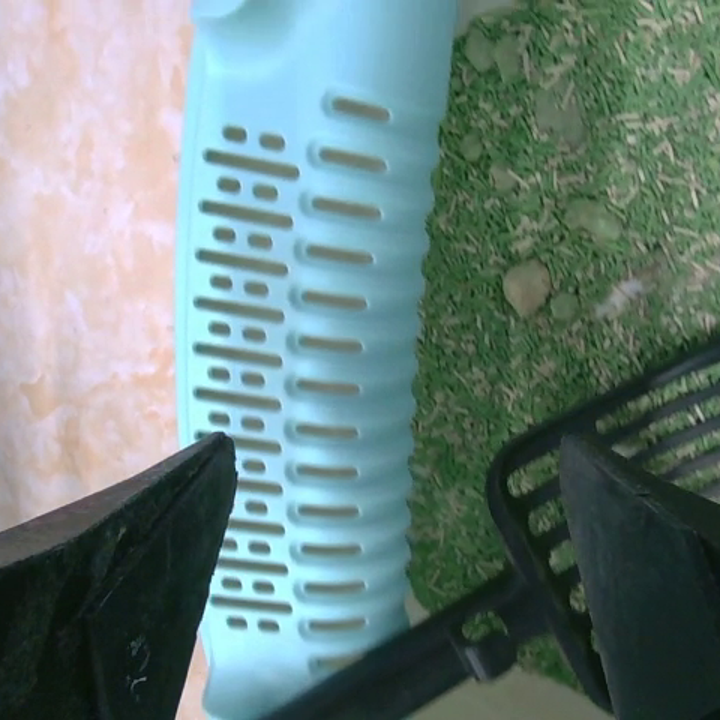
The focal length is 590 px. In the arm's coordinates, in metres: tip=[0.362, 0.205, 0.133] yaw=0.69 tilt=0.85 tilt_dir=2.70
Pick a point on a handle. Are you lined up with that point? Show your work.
Handle: at (417, 666)
Spot straight below the gripper: (502, 391)
Error right in the picture ≈ -0.005 m
Error up in the picture ≈ -0.078 m
Picture right, in the arm's axes = (cos(yaw), sin(yaw)) = (cos(0.69), sin(0.69)) = (0.771, 0.637)
Picture up, in the arm's axes = (-sin(yaw), cos(yaw)) = (-0.637, 0.771)
Move = error right · picture right + error up · picture up = -0.005 · (0.771, 0.637) + (-0.078) · (-0.637, 0.771) = (0.046, -0.063) m
Target = tip + move = (0.362, 0.205) + (0.046, -0.063) = (0.408, 0.142) m
Length of the move = √(0.046² + (-0.063)²) = 0.078 m
Lined up (within 0.02 m)? 0.078 ≥ 0.02, so no
